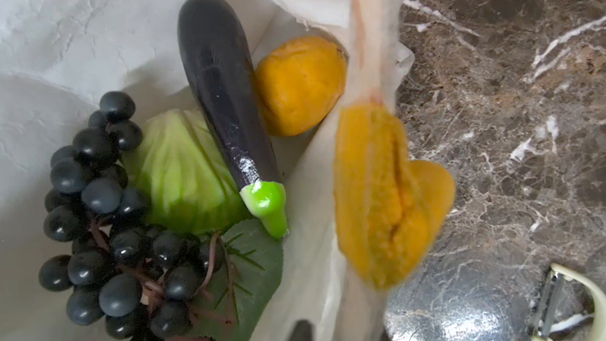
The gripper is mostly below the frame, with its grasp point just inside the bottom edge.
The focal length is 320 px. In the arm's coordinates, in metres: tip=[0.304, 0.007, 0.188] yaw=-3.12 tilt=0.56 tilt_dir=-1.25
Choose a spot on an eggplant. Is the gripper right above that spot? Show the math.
Eggplant: pixel (210, 31)
Going straight down, the gripper lands at: (334, 334)
Offset right in the picture ~ -0.095 m
Offset up in the picture ~ 0.129 m
Picture right, in the arm's axes = (cos(yaw), sin(yaw)) = (cos(-3.12), sin(-3.12)) = (-1.000, -0.022)
Picture up, in the arm's axes = (-sin(yaw), cos(yaw)) = (0.022, -1.000)
Move = offset right * picture right + offset up * picture up = -0.095 * (-1.000, -0.022) + 0.129 * (0.022, -1.000) = (0.098, -0.127) m
Goal = tip + move = (0.304, 0.007) + (0.098, -0.127) = (0.402, -0.120) m
Distance to move = sqrt(0.098**2 + (-0.127)**2) = 0.160 m
Lined up (within 0.02 m)? 0.160 >= 0.02, so no
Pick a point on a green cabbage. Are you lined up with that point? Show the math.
Green cabbage: pixel (175, 165)
Going straight down, the gripper lands at: (334, 334)
Offset right in the picture ~ -0.116 m
Offset up in the picture ~ 0.050 m
Picture right, in the arm's axes = (cos(yaw), sin(yaw)) = (cos(-3.12), sin(-3.12)) = (-1.000, -0.022)
Picture up, in the arm's axes = (-sin(yaw), cos(yaw)) = (0.022, -1.000)
Move = offset right * picture right + offset up * picture up = -0.116 * (-1.000, -0.022) + 0.050 * (0.022, -1.000) = (0.117, -0.047) m
Goal = tip + move = (0.304, 0.007) + (0.117, -0.047) = (0.421, -0.040) m
Distance to move = sqrt(0.117**2 + (-0.047)**2) = 0.126 m
Lined up (within 0.02 m)? 0.126 >= 0.02, so no
